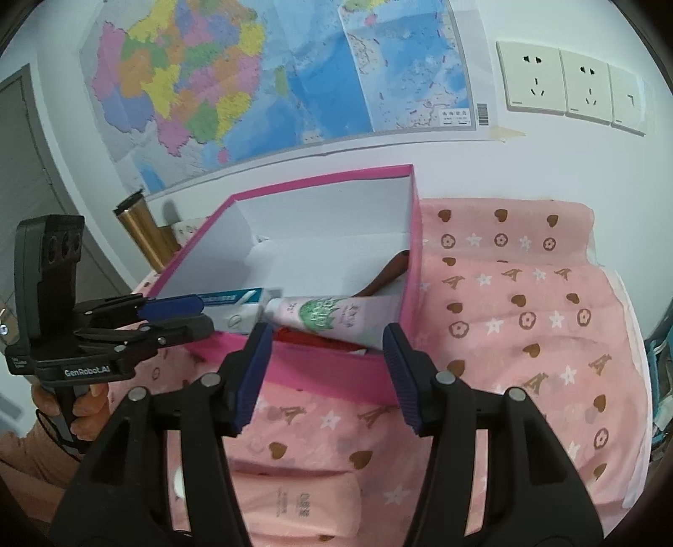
How far back from the pink box at (336, 374) is the pink tube at (332, 315) along the optical axis, in m?
0.072 m.

Estimate depth: the gold tumbler at (143, 227). Use m.
0.464 m.

What's the depth to the surface at (453, 75), in m?
0.209 m.

From the camera's point of view, is the map at (252, 84) or the surface at (268, 154) farther away?
The surface at (268, 154).

Which sits closer to the camera, the surface at (242, 301) or the surface at (107, 285), in this frame?
The surface at (242, 301).

Which one is farther, camera-wise: the surface at (189, 335) or the surface at (343, 243)?
The surface at (343, 243).

